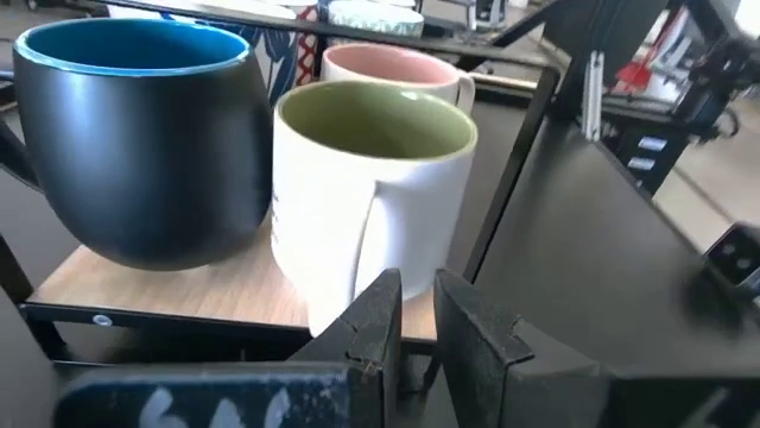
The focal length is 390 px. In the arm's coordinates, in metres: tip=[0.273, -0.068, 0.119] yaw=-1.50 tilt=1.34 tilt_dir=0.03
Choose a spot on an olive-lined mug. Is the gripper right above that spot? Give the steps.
Olive-lined mug: at (374, 192)
Going straight down, the gripper lands: below the image
Offset right in the image ≈ -0.015 m
Offset up in the image ≈ 0.044 m
Image right, in the arm's axes = (cos(yaw), sin(yaw)) = (cos(-1.50), sin(-1.50)) = (0.071, -0.997)
Image up, in the arm's axes = (-sin(yaw), cos(yaw)) = (0.997, 0.071)
Move = offset right × image right + offset up × image up = -0.015 × (0.071, -0.997) + 0.044 × (0.997, 0.071) = (0.043, 0.018) m
New position = tip + move = (0.273, -0.068) + (0.043, 0.018) = (0.316, -0.050) m
Length of the move = √(0.043² + 0.018²) = 0.047 m
Lined up (within 0.02 m)? 0.047 ≥ 0.02, so no
